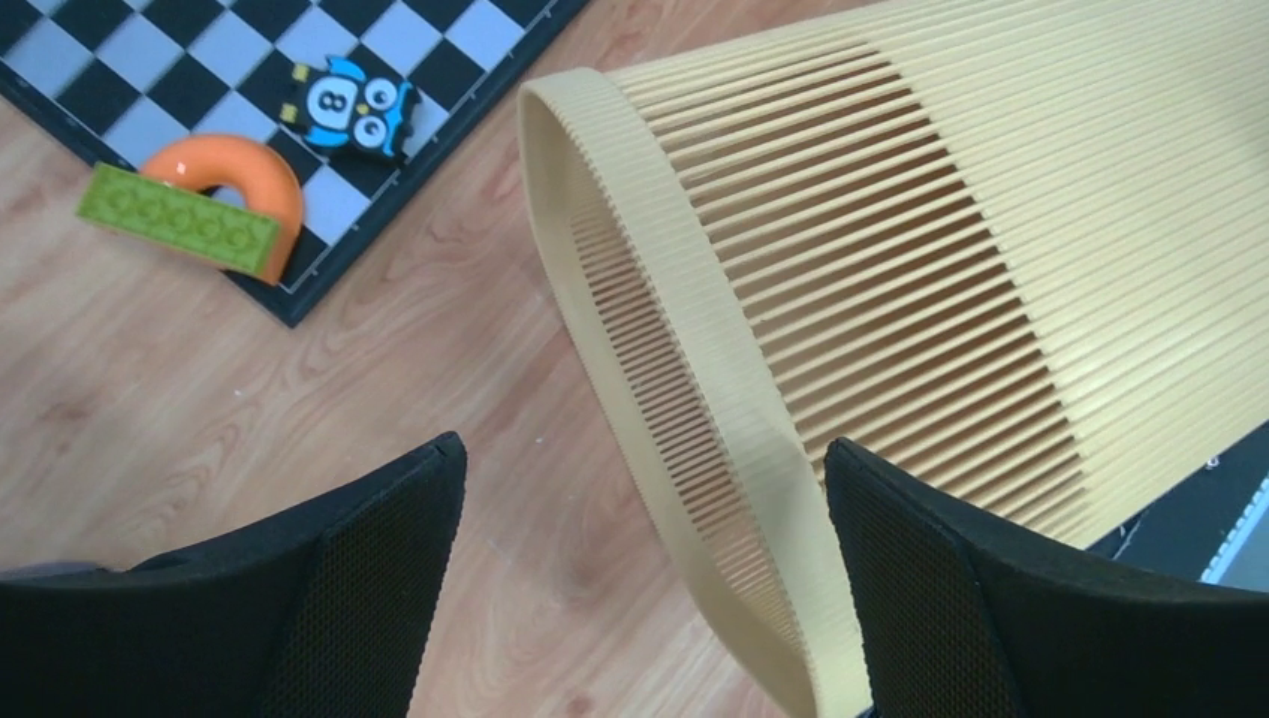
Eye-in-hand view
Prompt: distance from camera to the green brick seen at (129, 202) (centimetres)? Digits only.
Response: 34.1

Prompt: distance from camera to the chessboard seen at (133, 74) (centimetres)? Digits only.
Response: 37.8

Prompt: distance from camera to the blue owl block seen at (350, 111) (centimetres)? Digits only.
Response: 36.7

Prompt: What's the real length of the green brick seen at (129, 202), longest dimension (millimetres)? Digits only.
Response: 100

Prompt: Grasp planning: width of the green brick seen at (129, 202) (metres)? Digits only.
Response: 0.031

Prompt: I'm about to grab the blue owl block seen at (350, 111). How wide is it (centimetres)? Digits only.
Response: 6.7

